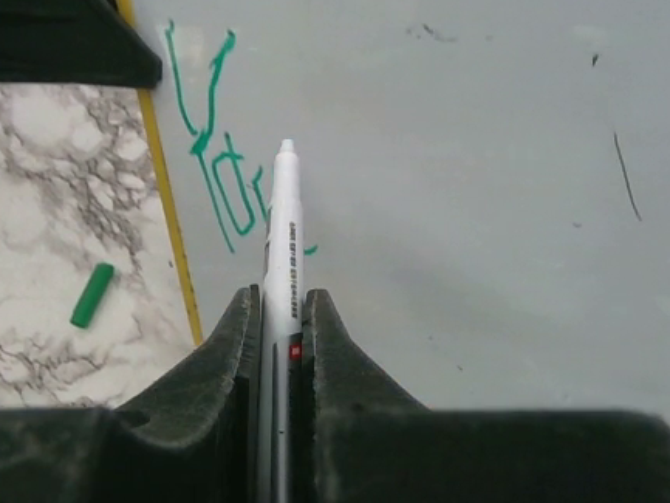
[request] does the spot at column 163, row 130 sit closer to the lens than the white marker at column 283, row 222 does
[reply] No
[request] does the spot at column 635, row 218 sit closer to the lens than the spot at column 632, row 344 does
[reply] Yes
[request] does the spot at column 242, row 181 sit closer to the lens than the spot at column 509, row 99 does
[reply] No
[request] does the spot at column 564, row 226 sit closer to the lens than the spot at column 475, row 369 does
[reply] Yes
